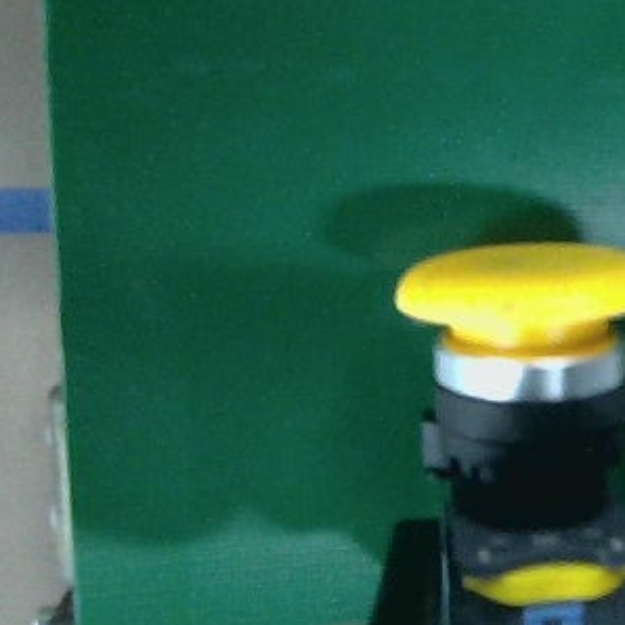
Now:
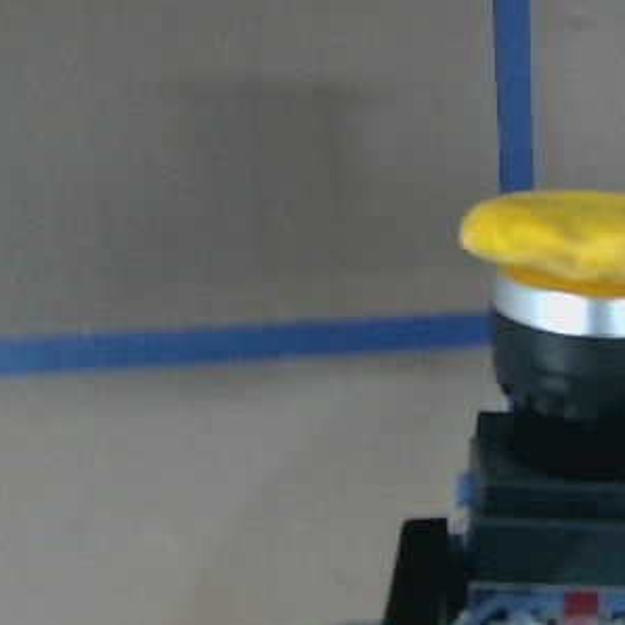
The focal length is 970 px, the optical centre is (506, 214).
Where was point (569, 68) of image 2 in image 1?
out of view
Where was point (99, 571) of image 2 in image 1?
out of view
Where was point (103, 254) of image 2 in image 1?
out of view
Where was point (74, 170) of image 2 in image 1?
out of view
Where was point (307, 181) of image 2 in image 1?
out of view
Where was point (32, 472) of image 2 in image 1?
out of view
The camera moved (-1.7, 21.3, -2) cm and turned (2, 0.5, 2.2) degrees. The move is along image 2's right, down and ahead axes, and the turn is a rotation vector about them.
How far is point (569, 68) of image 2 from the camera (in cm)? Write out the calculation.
Match in image 1: out of view, so can't triangulate
Depth ≈ 26.9 cm
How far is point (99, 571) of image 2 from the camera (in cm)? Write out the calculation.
Match in image 1: out of view, so can't triangulate
Depth ≈ 26.2 cm
